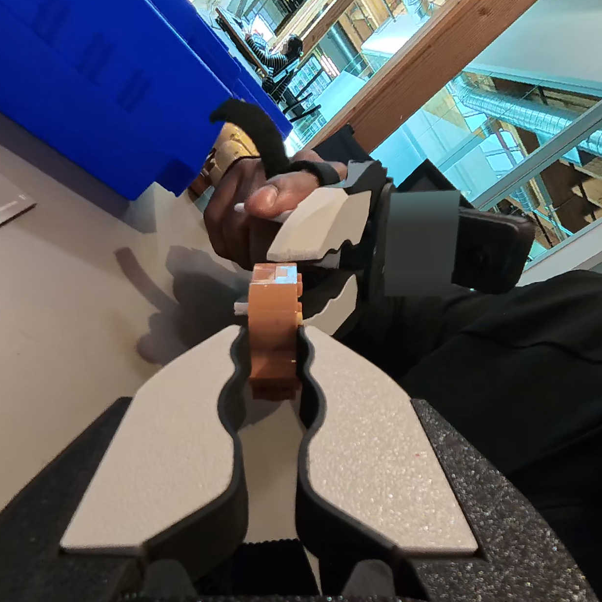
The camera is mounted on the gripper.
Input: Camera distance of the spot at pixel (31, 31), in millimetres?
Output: I'd say 215 mm.
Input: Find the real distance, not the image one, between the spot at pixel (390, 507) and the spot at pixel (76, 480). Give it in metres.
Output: Straight line: 0.057 m.
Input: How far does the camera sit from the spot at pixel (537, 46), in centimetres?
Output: Around 390.7 cm.
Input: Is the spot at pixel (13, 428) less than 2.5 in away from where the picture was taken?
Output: no
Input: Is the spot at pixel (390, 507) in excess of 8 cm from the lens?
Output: no
